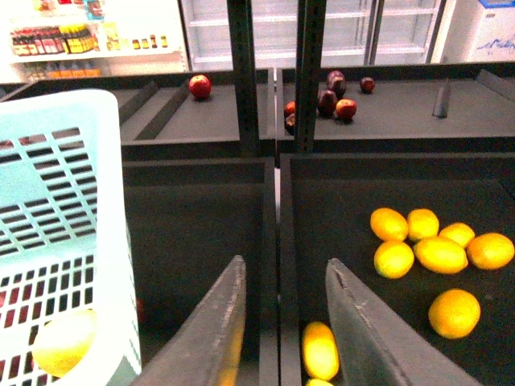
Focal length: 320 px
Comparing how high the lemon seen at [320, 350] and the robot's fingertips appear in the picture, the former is lower.
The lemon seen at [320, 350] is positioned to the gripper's right.
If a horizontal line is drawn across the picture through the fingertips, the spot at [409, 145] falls above it.
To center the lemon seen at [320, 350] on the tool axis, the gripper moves 3.3 in right and 14.1 in down.
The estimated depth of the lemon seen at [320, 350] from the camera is 18.4 in.
